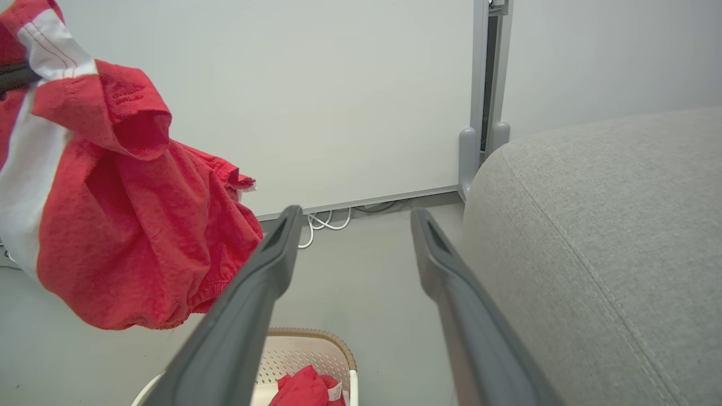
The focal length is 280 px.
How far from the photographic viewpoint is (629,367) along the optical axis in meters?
0.159

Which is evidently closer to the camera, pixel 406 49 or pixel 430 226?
pixel 430 226

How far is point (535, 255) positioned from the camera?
10.11 inches

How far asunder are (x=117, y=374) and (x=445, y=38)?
996 mm

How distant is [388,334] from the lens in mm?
539

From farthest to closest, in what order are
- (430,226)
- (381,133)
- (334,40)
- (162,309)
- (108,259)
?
(381,133) > (334,40) > (162,309) > (108,259) > (430,226)

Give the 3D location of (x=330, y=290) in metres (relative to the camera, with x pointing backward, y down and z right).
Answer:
(-0.650, 0.211, -0.066)

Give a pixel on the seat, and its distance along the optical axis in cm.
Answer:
(609,253), 20.4 cm

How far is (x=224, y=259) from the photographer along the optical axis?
250mm

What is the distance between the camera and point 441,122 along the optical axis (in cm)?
65.1

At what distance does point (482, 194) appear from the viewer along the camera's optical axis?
0.379 metres

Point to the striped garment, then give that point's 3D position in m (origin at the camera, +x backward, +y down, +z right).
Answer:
[119,225], at (-0.186, 0.017, -0.166)

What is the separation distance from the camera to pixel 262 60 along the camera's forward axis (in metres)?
0.571

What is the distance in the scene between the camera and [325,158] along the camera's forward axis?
706 mm

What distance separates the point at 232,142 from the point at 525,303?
0.677 meters

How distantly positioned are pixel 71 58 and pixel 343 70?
1.655 ft

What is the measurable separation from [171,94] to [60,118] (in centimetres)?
57.4

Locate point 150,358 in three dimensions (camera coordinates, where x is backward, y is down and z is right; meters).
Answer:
(-0.586, 0.347, -0.458)
